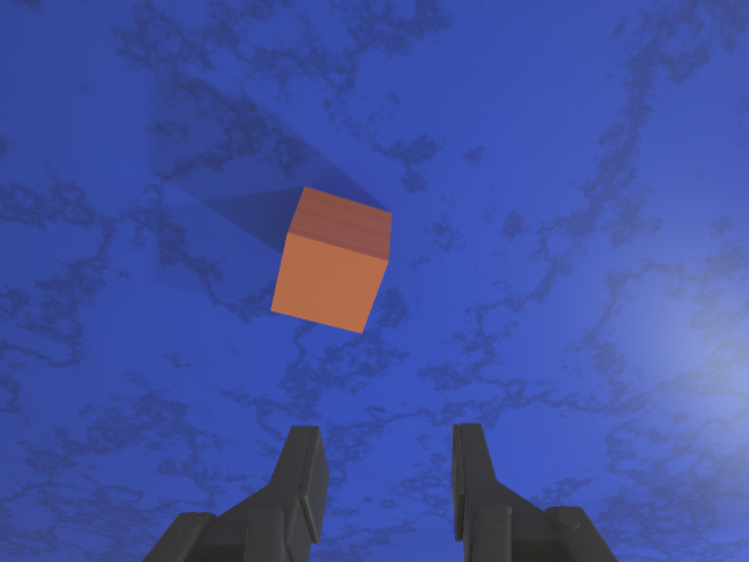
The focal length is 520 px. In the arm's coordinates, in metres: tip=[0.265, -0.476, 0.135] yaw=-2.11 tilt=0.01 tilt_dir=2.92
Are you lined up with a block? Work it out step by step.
Block: pixel (332, 260)
Where the gripper would land: (400, 184)
Error right in the image: about -0.030 m
Error up in the image: about -0.014 m
Image right, in the arm's axes = (cos(yaw), sin(yaw)) = (cos(-2.11), sin(-2.11)) = (-0.513, -0.858)
Image up, in the arm's axes = (-sin(yaw), cos(yaw)) = (0.858, -0.513)
Move = error right * image right + error up * image up = -0.030 * (-0.513, -0.858) + (-0.014) * (0.858, -0.513) = (0.003, 0.033) m
Goal = tip + move = (0.265, -0.476) + (0.003, 0.033) = (0.268, -0.443) m
Length of the move = sqrt(0.003^2 + 0.033^2) = 0.033 m
Lined up (within 0.02 m)? 0.033 >= 0.02, so no
